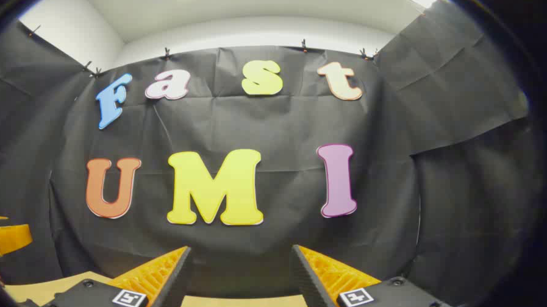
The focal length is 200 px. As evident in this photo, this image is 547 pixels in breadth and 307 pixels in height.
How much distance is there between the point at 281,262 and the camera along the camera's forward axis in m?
0.62

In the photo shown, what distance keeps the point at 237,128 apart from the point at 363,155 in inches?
21.93

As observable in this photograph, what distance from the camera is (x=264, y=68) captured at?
37.06 inches

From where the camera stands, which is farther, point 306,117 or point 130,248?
point 306,117

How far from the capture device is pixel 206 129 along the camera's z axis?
0.76 m

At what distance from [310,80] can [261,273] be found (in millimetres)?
1021

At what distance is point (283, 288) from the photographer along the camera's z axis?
0.59 m

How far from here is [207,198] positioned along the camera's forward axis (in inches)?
25.95

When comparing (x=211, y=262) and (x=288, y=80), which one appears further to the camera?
(x=288, y=80)

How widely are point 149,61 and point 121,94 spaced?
0.939ft

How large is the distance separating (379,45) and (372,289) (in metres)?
2.75

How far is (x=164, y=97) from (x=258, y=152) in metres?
0.54

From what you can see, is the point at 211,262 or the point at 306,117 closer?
the point at 211,262

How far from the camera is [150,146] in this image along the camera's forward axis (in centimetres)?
68.6

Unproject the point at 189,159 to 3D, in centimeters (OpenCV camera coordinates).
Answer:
(-32.0, 2.2, 70.3)

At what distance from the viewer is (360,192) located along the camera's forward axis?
2.449ft

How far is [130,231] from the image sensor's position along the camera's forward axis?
0.54 meters

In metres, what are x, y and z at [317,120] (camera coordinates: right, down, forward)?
(0.198, -0.168, 0.846)

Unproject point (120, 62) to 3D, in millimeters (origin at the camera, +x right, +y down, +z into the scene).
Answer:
(-1757, -1340, 1579)

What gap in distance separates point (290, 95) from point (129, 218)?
0.93m

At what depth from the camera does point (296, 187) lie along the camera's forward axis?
0.71m
